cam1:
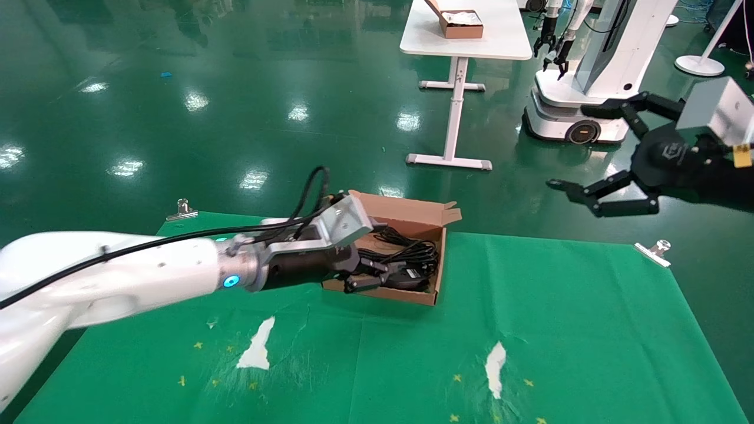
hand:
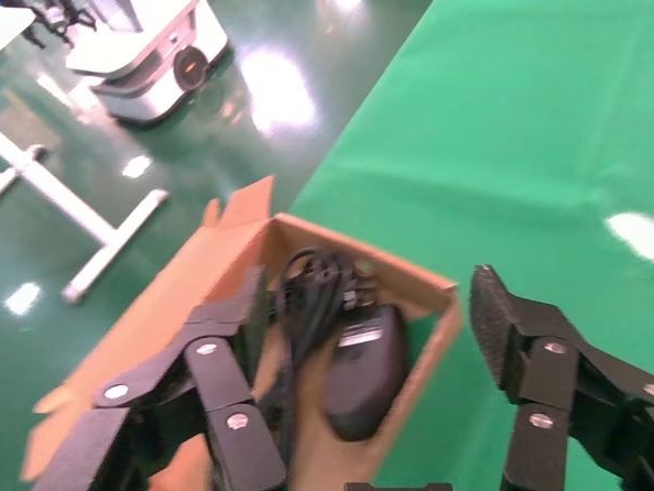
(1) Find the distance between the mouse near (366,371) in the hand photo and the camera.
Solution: Approx. 333 millimetres
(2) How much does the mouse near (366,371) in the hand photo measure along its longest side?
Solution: Approx. 101 millimetres
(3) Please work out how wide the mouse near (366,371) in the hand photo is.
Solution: Approx. 53 millimetres
